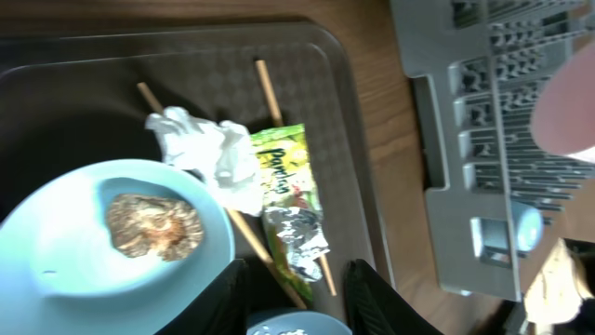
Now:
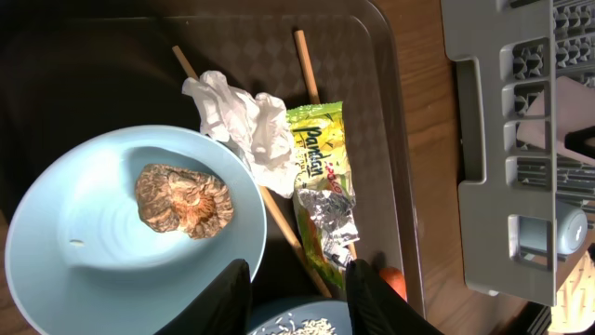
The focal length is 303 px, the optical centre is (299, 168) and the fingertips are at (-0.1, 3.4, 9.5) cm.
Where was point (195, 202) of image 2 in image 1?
[165, 226]
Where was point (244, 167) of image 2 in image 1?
[208, 192]
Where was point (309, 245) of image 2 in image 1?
[278, 259]
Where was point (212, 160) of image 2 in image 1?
[180, 187]
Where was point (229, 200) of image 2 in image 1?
[198, 223]
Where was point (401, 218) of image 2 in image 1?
[370, 227]
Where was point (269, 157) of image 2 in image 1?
[233, 181]
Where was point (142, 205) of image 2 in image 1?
[114, 233]
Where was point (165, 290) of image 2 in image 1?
[140, 313]
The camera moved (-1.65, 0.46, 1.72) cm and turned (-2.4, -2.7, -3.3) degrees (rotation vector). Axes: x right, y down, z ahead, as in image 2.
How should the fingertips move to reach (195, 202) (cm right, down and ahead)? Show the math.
Same point in image 1: (165, 226)
Lens distortion: small, but the shift is too small to rely on once the turn is undone
Depth by eye ≈ 19.4 cm
Right of the camera = (x - centre x) * depth / focal length = (195 - 299) * 19.4 / 303 = -6.7 cm
Down from the camera = (y - centre y) * depth / focal length = (202 - 168) * 19.4 / 303 = 2.2 cm
Offset = (right, down, depth) - fingertips = (-6.7, 2.2, 19.4) - (-0.1, 3.4, 9.5) = (-6.6, -1.2, 9.9) cm
If I closed now, would that point be between the fingertips? no
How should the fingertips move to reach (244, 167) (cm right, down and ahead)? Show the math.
Same point in image 1: (208, 192)
Lens distortion: small
With the camera's turn undone = (208, 192) rotated by (2.4, 2.7, 3.3) degrees = (223, 174)
Disparity in x = 223 - 244 = -21 px
Pixels from centre = 223 - 299 = -76 px
Depth = (focal length * move right - pixels from centre * move ahead) / disparity = (303 * (-1.65) - (-76) * 1.72) / (-21) = (-499.95 - (-130.72)) / (-21) = -369.23 / (-21) = 17.6 cm
Right of the camera = (x - centre x) * depth / focal length = (244 - 299) * 17.6 / 303 = -3.2 cm
Down from the camera = (y - centre y) * depth / focal length = (167 - 168) * 17.6 / 303 = -0.1 cm
Offset = (right, down, depth) - fingertips = (-3.2, -0.1, 17.6) - (-0.1, 3.4, 9.5) = (-3.1, -3.5, 8.1) cm
If I closed now, would that point be between the fingertips? no
